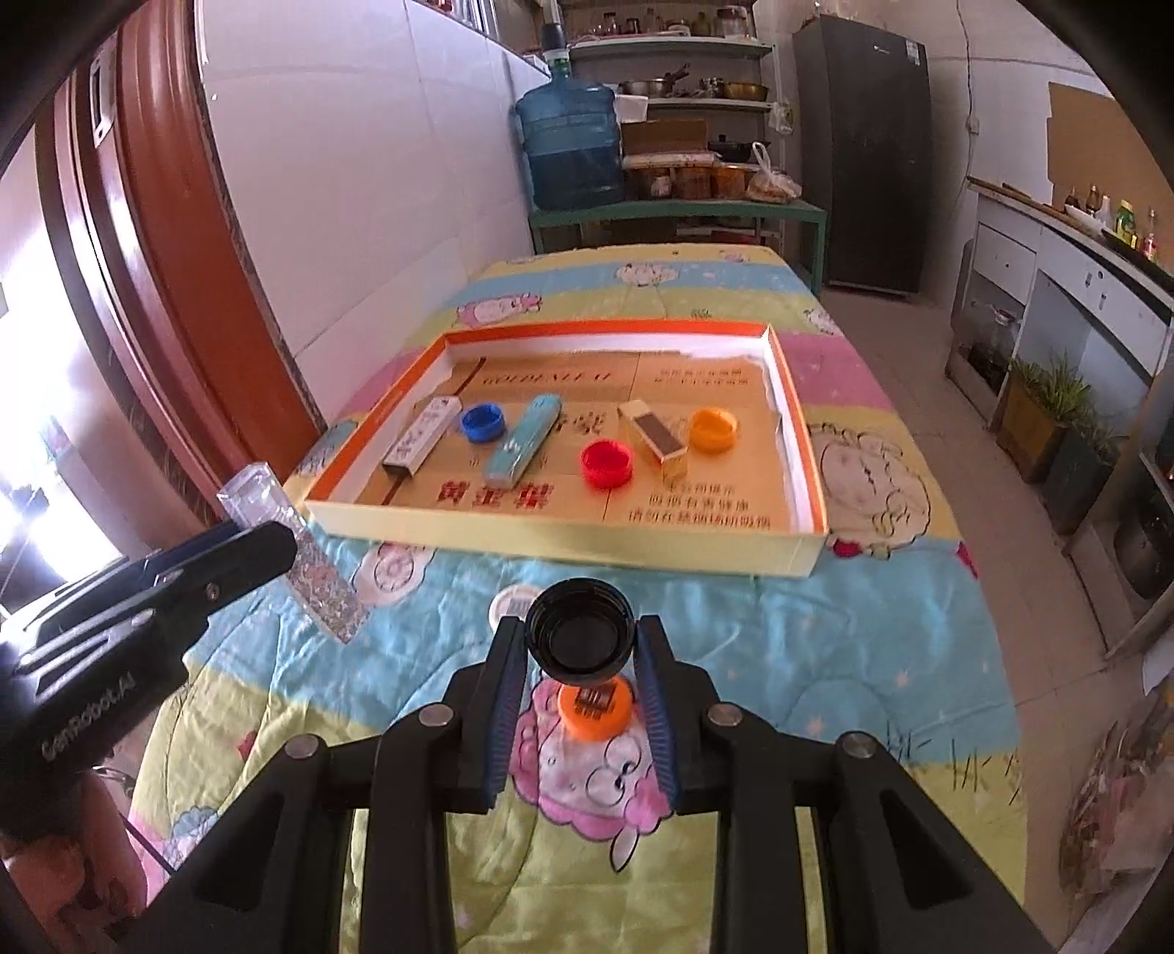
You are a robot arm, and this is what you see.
Which way, closer to the camera or farther from it, must the red cap near (605, 461) be carried to arrive at the black cap near (580, 627)? Answer: closer
Does the orange cap near (593, 713) have to move farther from or closer to the camera to get to the red cap near (605, 461)? Answer: farther
Is the gripper opening of 8 cm too narrow to fit around the red cap near (605, 461)? Answer: No
To be placed on the orange cap near (593, 713), does the red cap near (605, 461) have to go down or up in the frame? Answer: down
